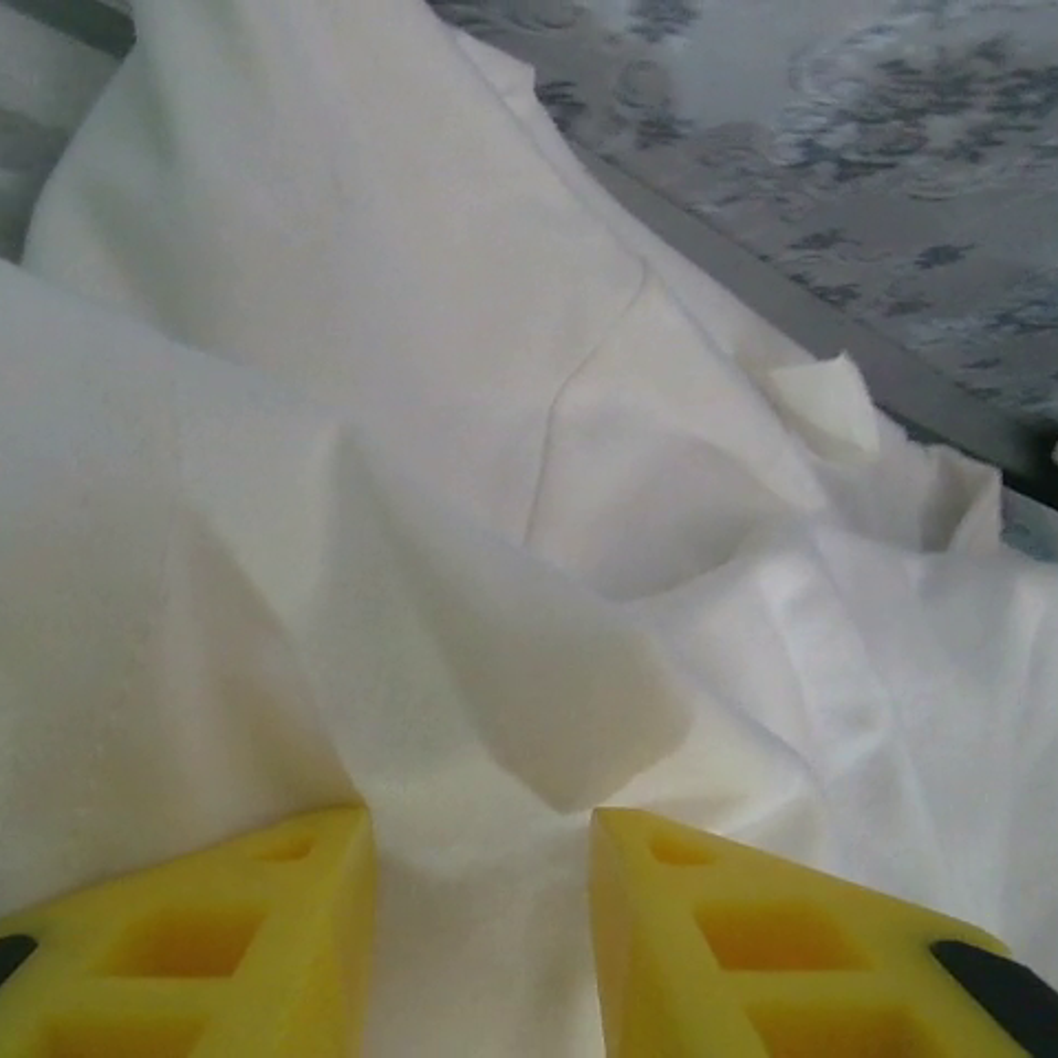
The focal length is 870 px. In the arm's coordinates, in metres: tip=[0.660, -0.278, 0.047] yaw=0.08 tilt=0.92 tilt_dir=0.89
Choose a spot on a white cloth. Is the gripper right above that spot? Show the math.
White cloth: pixel (115, 596)
Where the gripper would land: (470, 853)
Error right in the picture ≈ -0.038 m
Error up in the picture ≈ 0.026 m
Picture right, in the arm's axes = (cos(yaw), sin(yaw)) = (cos(0.08), sin(0.08)) = (0.997, 0.080)
Picture up, in the arm's axes = (-sin(yaw), cos(yaw)) = (-0.080, 0.997)
Move = error right × picture right + error up × picture up = -0.038 × (0.997, 0.080) + 0.026 × (-0.080, 0.997) = (-0.040, 0.023) m
New position = tip + move = (0.660, -0.278) + (-0.040, 0.023) = (0.620, -0.255) m
Length of the move = √((-0.040)² + 0.023²) = 0.046 m
Lined up (within 0.02 m)? 0.046 ≥ 0.02, so no
